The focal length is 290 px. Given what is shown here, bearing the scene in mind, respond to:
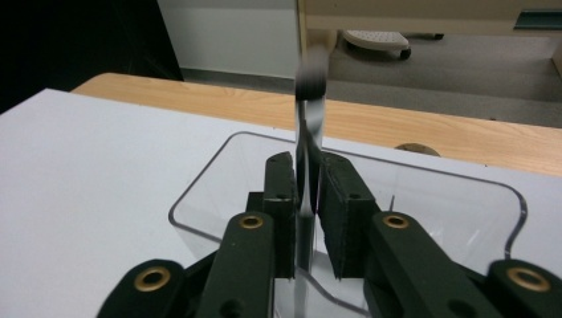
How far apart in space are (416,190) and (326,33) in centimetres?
162.9

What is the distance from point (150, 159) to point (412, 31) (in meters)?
1.196

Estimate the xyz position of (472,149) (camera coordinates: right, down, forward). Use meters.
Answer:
(0.193, -0.010, 0.288)

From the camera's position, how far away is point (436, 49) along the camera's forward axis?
5.455 feet

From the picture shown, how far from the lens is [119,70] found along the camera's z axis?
1.376 m

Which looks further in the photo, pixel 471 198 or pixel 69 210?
pixel 69 210

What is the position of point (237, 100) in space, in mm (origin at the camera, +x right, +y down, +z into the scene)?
(-60, -82, 405)

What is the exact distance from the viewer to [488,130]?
0.305 m

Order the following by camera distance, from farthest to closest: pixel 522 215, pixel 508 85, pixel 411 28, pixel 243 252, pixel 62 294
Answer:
pixel 508 85 → pixel 411 28 → pixel 62 294 → pixel 522 215 → pixel 243 252

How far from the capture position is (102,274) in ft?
0.700

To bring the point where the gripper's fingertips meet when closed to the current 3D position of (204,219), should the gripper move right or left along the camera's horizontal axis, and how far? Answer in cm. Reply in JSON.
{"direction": "left", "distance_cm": 4.3}

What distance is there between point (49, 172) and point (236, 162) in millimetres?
274

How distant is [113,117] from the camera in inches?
14.79

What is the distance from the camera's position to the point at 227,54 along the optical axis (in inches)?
59.31

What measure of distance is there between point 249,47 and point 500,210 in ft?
4.789

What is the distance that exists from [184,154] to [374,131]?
0.209 metres

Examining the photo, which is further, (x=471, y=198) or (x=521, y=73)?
(x=521, y=73)

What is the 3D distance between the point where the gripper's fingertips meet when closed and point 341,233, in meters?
0.039

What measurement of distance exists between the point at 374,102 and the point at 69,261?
1.338m

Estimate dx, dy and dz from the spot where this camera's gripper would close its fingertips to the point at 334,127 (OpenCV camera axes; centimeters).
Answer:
(5.4, -4.2, 22.3)

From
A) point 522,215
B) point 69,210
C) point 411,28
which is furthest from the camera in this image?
point 411,28

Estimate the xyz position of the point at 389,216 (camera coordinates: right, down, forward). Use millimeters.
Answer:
(27, 14, 71)

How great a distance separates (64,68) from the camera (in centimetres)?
117.7

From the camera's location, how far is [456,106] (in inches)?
50.10

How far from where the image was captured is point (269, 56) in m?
1.426

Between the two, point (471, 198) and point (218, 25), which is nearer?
point (471, 198)

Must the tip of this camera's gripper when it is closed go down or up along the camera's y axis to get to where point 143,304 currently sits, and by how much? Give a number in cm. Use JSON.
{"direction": "down", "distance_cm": 1.8}
